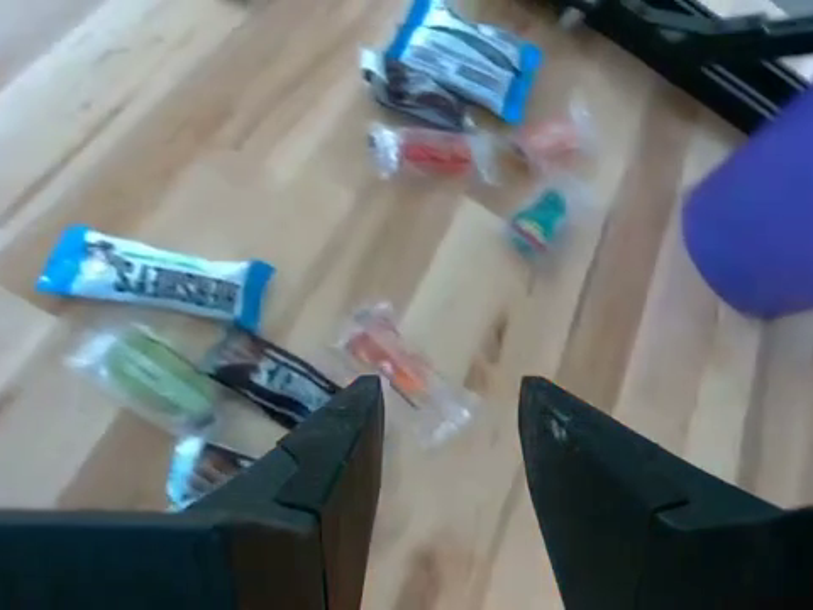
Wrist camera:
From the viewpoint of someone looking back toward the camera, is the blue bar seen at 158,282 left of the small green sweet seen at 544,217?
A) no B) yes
A
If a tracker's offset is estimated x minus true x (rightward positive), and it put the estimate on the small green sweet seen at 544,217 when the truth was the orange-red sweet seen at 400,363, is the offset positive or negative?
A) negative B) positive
B
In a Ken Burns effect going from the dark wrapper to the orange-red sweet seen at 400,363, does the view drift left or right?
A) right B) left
A
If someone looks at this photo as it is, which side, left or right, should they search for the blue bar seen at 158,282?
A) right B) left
B
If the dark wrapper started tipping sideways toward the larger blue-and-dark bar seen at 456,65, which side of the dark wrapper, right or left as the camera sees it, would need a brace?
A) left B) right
B
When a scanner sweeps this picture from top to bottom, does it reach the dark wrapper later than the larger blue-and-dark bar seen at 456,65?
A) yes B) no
A
